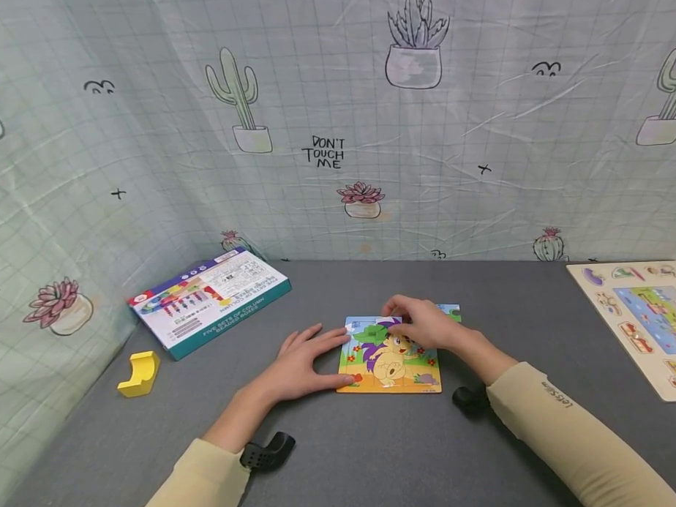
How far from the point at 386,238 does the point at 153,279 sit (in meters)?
0.459

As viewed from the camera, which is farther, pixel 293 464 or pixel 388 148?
pixel 388 148

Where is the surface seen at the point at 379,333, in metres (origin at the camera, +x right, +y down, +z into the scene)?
(0.067, 0.142, 0.546)

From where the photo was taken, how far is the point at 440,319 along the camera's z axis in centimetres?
45.7

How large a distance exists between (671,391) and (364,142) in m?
0.587

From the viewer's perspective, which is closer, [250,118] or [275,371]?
[275,371]

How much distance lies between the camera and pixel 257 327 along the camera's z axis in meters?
0.607

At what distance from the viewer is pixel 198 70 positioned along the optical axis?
0.525m

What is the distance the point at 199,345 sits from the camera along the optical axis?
578mm

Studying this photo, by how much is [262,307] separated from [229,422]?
0.250m

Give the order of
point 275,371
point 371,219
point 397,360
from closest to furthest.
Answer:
point 275,371 → point 397,360 → point 371,219

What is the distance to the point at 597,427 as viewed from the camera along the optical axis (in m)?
0.302

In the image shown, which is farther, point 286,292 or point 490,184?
point 286,292

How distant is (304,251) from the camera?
2.424 ft

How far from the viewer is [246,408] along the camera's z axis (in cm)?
42.1

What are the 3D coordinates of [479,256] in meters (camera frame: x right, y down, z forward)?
(0.292, 0.007, 0.678)

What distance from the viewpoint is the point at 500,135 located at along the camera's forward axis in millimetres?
515

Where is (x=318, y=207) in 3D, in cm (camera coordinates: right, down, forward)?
(-3.6, -9.4, 65.6)

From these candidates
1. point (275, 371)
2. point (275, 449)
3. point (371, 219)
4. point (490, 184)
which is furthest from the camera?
point (371, 219)

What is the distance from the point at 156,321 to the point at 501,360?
0.529m

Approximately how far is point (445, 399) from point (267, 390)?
23.5cm

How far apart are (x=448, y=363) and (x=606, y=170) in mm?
433

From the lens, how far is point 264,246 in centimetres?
74.5
